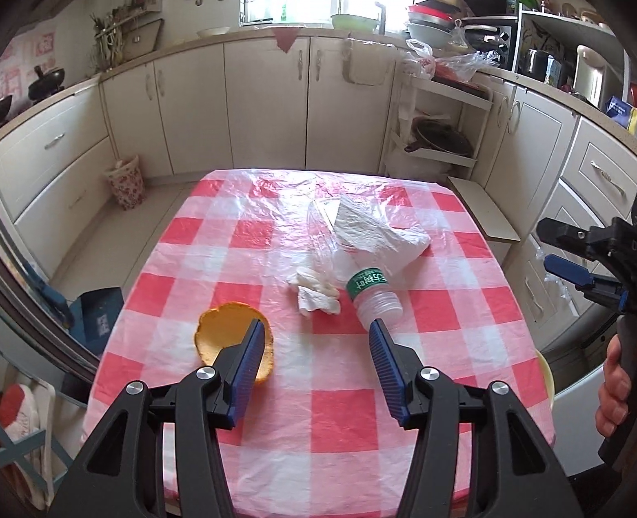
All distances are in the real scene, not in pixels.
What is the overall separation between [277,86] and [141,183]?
870mm

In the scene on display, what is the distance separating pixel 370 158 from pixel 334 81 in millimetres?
416

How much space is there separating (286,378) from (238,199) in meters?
0.283

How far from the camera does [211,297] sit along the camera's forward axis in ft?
0.824

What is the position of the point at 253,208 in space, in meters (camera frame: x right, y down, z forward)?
(-0.097, -0.075, 0.362)

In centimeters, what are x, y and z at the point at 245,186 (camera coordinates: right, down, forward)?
(-12.4, -12.3, 40.4)

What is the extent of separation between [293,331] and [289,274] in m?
0.072

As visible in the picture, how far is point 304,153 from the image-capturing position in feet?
3.708

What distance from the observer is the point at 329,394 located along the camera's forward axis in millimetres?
190

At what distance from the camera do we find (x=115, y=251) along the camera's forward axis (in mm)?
852

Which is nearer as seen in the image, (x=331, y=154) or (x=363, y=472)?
(x=363, y=472)

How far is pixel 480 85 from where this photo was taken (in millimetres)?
675

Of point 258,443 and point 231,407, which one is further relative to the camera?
point 258,443

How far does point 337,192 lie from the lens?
407 mm

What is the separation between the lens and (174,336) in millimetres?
212

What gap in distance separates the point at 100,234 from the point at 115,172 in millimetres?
324

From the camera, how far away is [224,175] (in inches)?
16.76

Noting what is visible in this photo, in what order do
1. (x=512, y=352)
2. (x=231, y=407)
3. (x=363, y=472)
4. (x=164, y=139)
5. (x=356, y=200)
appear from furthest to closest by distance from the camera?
(x=164, y=139), (x=356, y=200), (x=512, y=352), (x=363, y=472), (x=231, y=407)

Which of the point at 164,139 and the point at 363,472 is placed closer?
the point at 363,472

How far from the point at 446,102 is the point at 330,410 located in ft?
4.081

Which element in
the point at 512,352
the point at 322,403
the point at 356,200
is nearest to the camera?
the point at 322,403

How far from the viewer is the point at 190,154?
1.094m

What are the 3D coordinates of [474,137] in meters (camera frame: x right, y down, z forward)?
(0.688, -0.534, 0.854)
